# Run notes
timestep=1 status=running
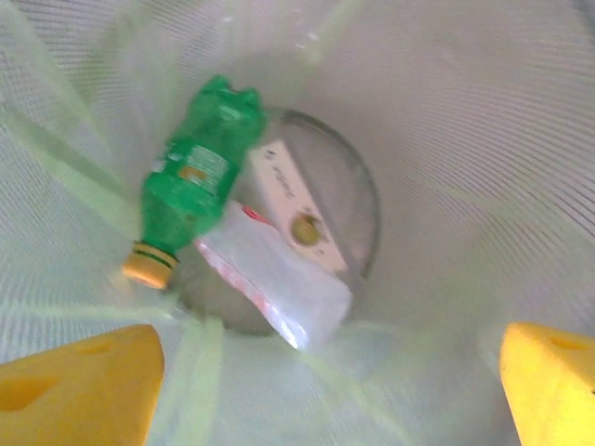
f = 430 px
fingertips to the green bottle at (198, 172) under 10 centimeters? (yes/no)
No
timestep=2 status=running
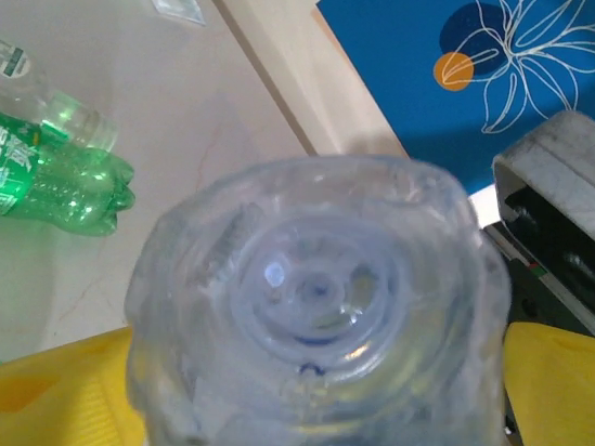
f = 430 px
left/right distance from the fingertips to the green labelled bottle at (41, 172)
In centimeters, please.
18 to the left
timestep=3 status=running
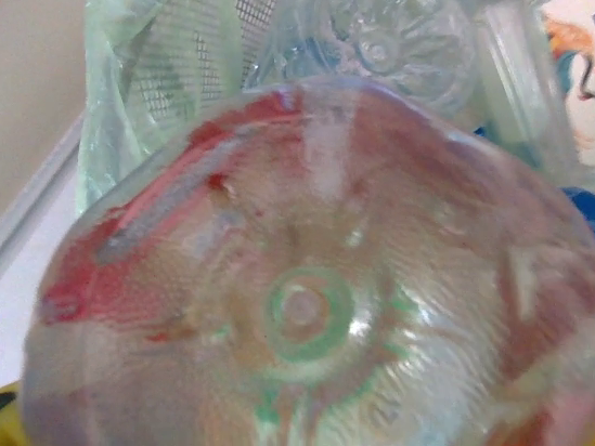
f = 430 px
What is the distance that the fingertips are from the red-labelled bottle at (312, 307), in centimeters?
3
